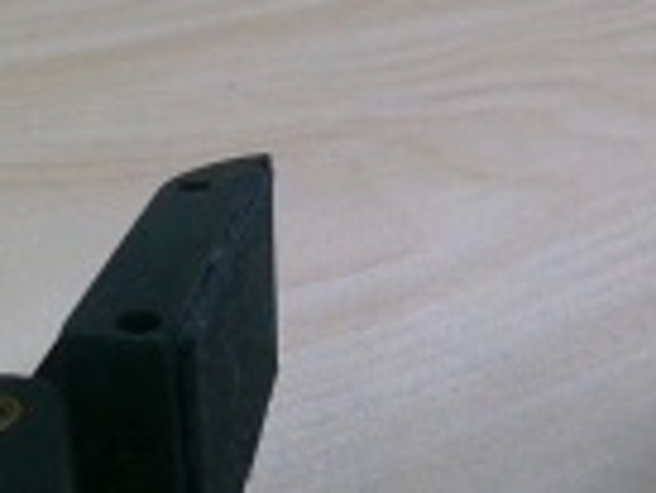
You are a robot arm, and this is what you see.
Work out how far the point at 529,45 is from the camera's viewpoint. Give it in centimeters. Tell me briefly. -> From where the picture was taken, the point at 529,45 is about 19.9 cm away.
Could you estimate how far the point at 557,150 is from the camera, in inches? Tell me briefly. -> The camera is separated from the point at 557,150 by 7.2 in.
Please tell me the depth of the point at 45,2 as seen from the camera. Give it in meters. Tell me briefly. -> The z-distance from the camera to the point at 45,2 is 0.200 m.
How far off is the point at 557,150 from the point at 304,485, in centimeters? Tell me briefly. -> The Euclidean distance from the point at 304,485 to the point at 557,150 measures 7.7 cm.
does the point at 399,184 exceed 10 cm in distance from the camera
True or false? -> true
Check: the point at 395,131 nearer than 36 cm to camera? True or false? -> true
